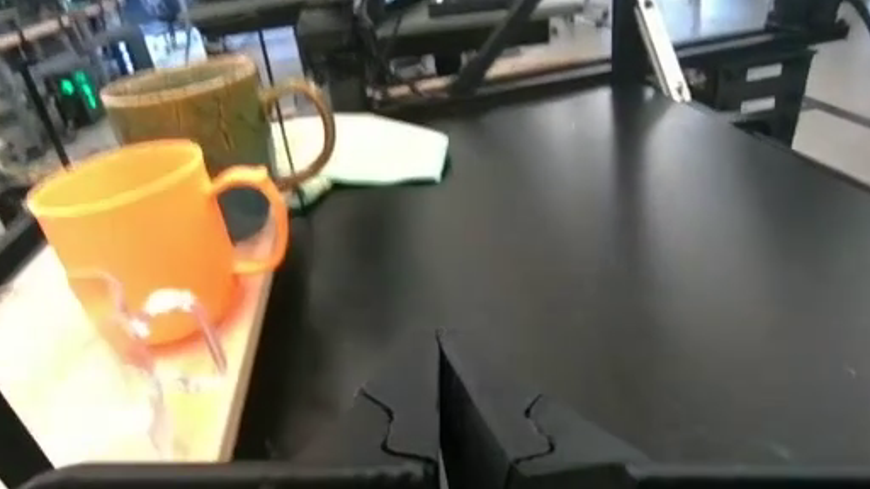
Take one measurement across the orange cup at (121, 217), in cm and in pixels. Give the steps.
Physical size ≈ 12.4 cm
Opposite edges: (27, 201), (286, 247)
Size in the image = √((286 − 27)² + (247 − 201)²) = 263 px
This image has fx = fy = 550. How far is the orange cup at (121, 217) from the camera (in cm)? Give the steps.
Distance from the camera = focal length × physical size ÷ size in the image = 550 × 12.4 ÷ 263 = 25.9 cm
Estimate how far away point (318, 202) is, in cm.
52.3
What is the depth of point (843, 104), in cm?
218.9
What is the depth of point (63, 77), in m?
4.039
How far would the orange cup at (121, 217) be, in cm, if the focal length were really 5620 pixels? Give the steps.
Distance from the camera = focal length × physical size ÷ size in the image = 5620 × 12.4 ÷ 263 = 265.0 cm
